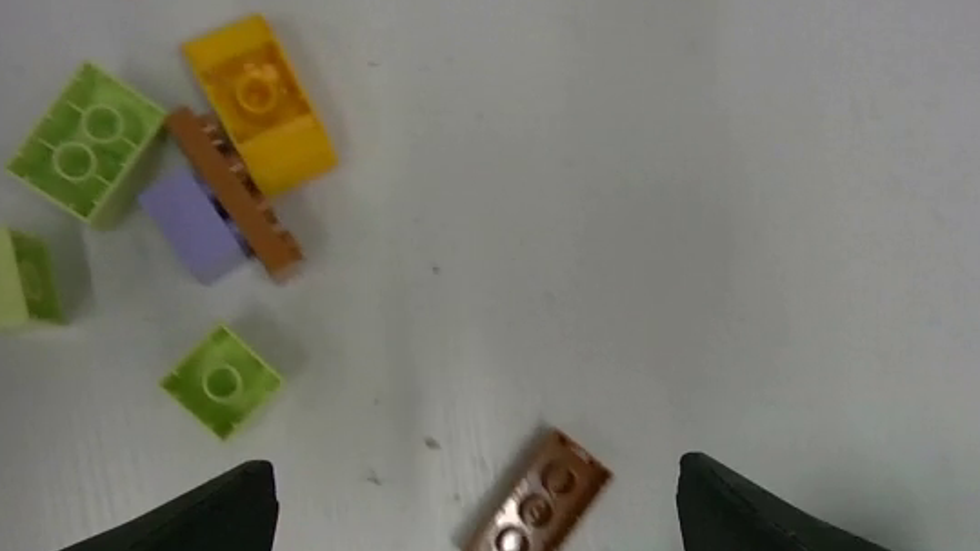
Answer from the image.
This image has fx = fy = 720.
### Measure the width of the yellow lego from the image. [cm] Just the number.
3.1

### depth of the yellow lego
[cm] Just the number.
25.8

